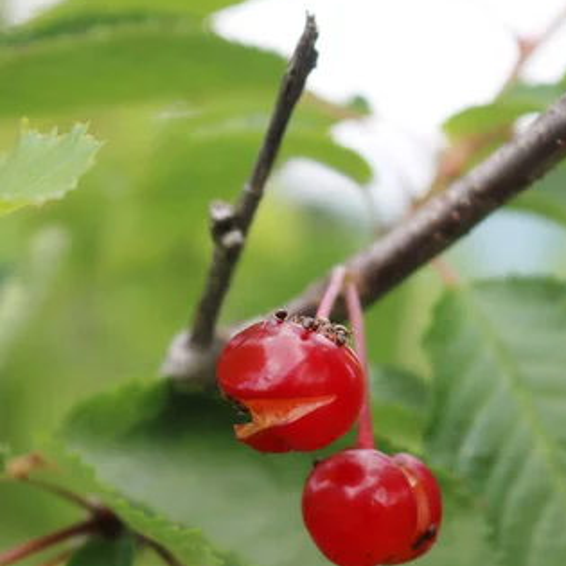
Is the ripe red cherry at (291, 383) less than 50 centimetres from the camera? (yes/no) yes
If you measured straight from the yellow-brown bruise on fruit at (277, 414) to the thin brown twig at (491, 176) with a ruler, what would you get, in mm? 46 millimetres
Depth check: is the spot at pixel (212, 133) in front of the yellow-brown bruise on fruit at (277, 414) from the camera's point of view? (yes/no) no
